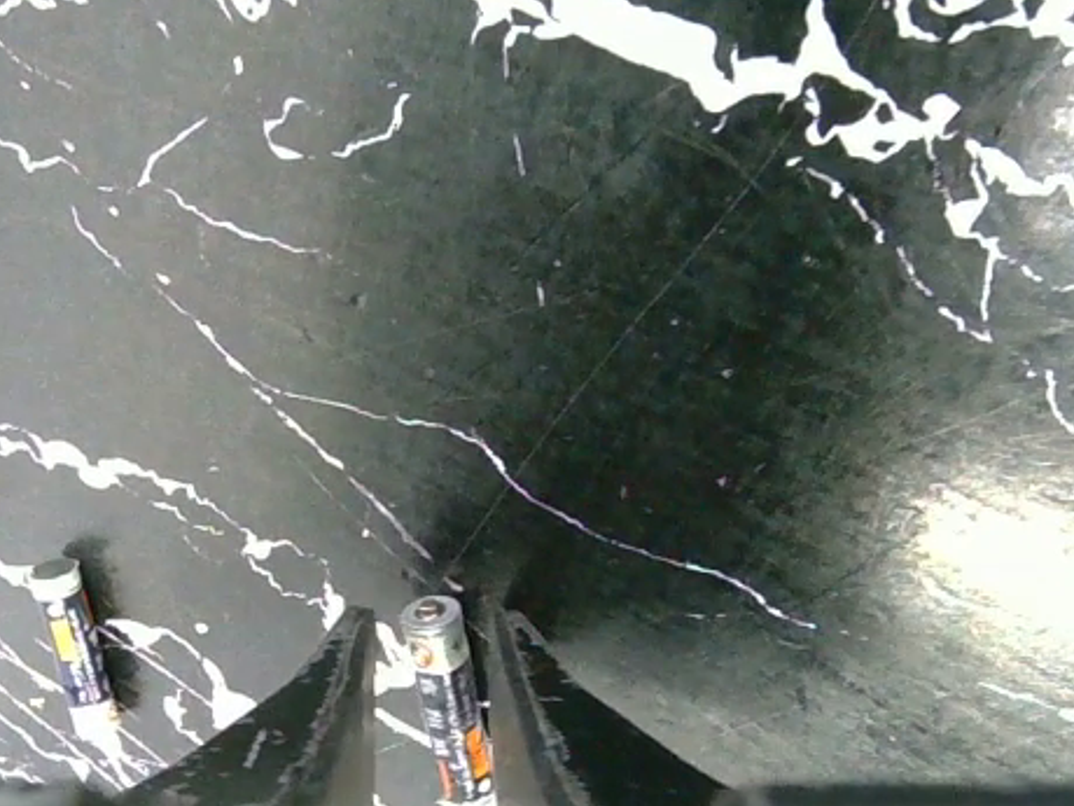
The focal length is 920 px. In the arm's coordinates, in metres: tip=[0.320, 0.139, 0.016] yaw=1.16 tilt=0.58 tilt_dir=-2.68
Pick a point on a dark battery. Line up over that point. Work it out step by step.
Dark battery: pixel (430, 622)
Spot straight below the gripper: (437, 640)
Offset right in the picture ≈ -0.002 m
Offset up in the picture ≈ 0.001 m
Picture right, in the arm's axes = (cos(yaw), sin(yaw)) = (cos(1.16), sin(1.16)) = (0.399, 0.917)
Picture up, in the arm's axes = (-sin(yaw), cos(yaw)) = (-0.917, 0.399)
Move = offset right · picture right + offset up · picture up = -0.002 · (0.399, 0.917) + 0.001 · (-0.917, 0.399) = (-0.002, -0.001) m
New position = tip + move = (0.320, 0.139) + (-0.002, -0.001) = (0.318, 0.138) m
Distance to move = √((-0.002)² + (-0.001)²) = 0.002 m
Lined up before moving (within 0.02 m)? 0.002 < 0.02, so yes
